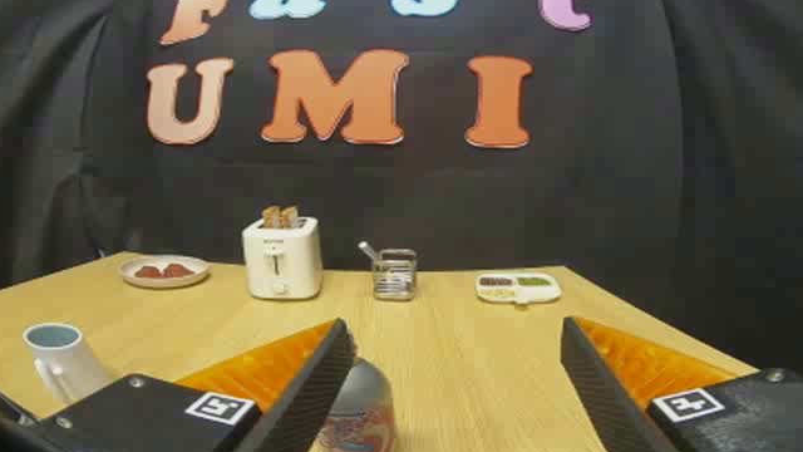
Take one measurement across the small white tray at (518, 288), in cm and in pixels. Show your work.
True size ≈ 17.6 cm
Edges: (474, 288), (560, 288)
Size in the image = 560 − 474 = 86 px
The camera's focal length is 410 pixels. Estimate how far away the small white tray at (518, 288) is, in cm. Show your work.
Distance from the camera = focal length × true size / size in the image = 410 × 17.6 / 86 = 83.9 cm
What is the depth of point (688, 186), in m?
1.010
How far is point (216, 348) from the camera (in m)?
0.477
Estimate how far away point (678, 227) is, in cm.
100.8
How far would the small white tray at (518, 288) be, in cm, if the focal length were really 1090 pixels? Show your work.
Distance from the camera = focal length × true size / size in the image = 1090 × 17.6 / 86 = 223.1 cm
